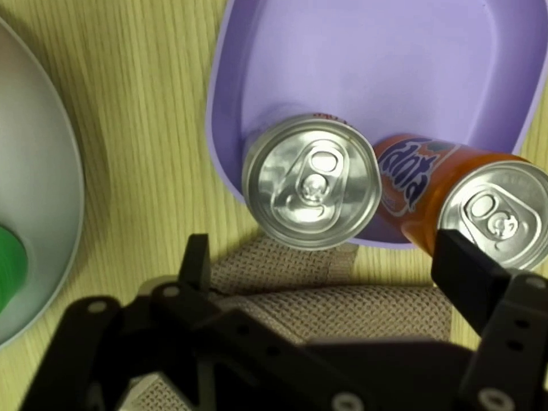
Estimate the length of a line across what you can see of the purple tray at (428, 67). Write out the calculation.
Physical span ≈ 19.4 cm
Edge pixels: (208, 100), (538, 100)
Span in the image = 538 - 208 = 330 px
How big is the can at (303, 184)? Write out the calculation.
Physical span ≈ 5.6 cm
Edge pixels: (247, 205), (375, 158)
Span in the image = √((375 - 247)² + (205 - 158)²) = 136 px
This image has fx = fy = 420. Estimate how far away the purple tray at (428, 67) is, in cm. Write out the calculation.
Distance from the camera = focal length × physical span / span in the image = 420 × 19.4 / 330 = 24.7 cm
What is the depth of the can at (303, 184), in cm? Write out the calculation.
Distance from the camera = focal length × physical span / span in the image = 420 × 5.6 / 136 = 17.3 cm
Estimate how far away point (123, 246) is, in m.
0.28
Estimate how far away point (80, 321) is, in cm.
10.3
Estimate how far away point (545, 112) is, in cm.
27.4
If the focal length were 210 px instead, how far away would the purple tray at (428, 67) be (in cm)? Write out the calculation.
Distance from the camera = focal length × physical span / span in the image = 210 × 19.4 / 330 = 12.3 cm
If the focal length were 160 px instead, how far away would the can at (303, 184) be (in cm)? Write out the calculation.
Distance from the camera = focal length × physical span / span in the image = 160 × 5.6 / 136 = 6.6 cm
